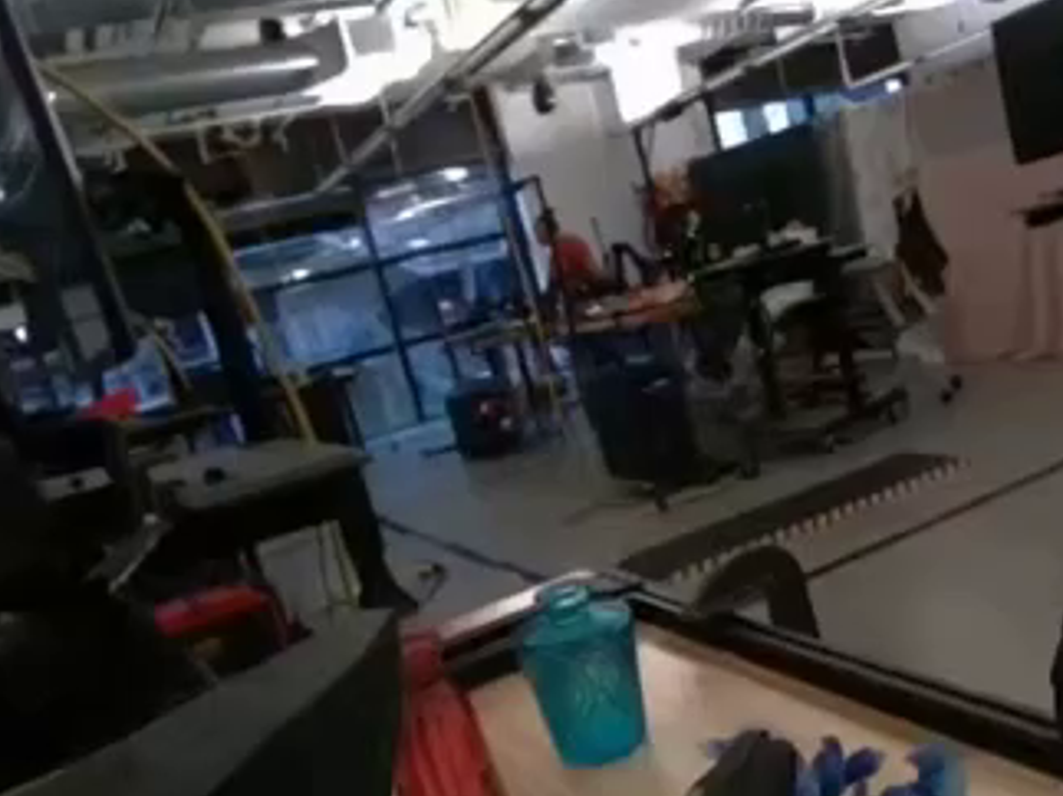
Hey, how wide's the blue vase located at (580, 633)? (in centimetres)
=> 6.1cm
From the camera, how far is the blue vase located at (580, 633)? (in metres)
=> 0.584m
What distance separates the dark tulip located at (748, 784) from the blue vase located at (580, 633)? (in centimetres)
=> 23.0cm
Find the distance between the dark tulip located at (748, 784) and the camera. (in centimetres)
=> 36.5cm
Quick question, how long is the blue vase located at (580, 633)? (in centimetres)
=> 10.2cm
